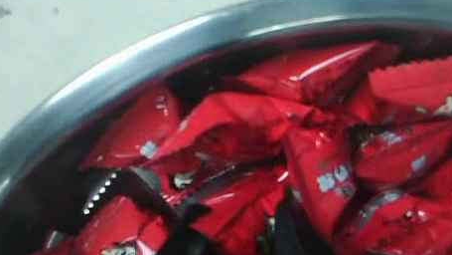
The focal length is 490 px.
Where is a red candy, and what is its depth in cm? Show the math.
Position in the image: (132, 139)
Edge pixels: (104, 167), (175, 98)
Apparent span = sqrt((175 - 104)^2 + (167 - 98)^2) = 99 px
Physical span ≈ 2.4 cm
Distance from the camera = focal length * physical span / apparent span = 490 * 2.4 / 99 = 11.9 cm
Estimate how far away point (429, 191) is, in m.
0.131
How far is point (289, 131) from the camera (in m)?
0.116
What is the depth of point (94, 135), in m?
0.116
